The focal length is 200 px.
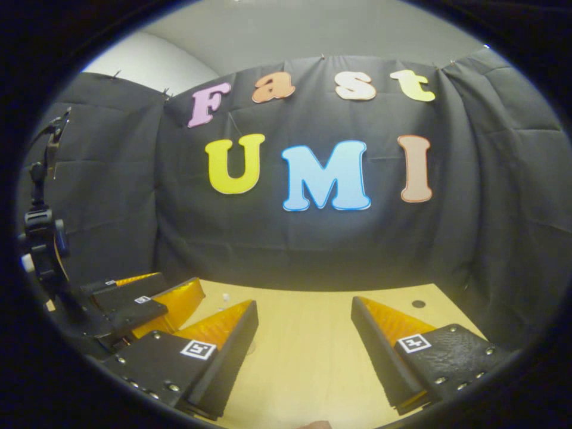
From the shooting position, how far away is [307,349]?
1.238ft

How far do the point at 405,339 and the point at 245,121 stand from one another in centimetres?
108.3

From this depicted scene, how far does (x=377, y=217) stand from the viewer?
0.69 metres

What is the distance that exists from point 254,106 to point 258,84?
21.8cm

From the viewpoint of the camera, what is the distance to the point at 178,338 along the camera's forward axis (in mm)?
65

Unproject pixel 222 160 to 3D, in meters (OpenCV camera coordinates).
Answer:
(-0.330, -0.314, 0.915)

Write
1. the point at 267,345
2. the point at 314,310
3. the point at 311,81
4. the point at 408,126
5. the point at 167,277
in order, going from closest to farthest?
1. the point at 267,345
2. the point at 314,310
3. the point at 408,126
4. the point at 311,81
5. the point at 167,277

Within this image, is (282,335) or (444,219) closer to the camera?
(282,335)

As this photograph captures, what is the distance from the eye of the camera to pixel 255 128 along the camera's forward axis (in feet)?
2.87

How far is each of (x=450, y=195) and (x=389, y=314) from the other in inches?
31.64

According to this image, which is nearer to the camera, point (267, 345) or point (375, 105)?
point (267, 345)

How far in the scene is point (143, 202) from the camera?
2.938 ft

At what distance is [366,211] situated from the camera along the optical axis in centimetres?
71.2

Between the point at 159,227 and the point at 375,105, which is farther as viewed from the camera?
the point at 159,227

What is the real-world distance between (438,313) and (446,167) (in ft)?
2.19

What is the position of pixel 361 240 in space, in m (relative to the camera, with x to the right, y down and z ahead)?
(0.303, 0.118, 0.722)

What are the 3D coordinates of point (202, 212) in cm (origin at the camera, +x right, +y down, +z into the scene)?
(-43.7, -1.4, 93.9)

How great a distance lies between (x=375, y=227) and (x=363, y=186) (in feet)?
0.63

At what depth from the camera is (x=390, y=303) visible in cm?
52.7

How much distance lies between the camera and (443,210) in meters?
0.60

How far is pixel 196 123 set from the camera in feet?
3.21

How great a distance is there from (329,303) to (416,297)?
33.9 centimetres

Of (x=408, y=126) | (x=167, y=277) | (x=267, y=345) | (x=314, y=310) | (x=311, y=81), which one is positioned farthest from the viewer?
(x=167, y=277)
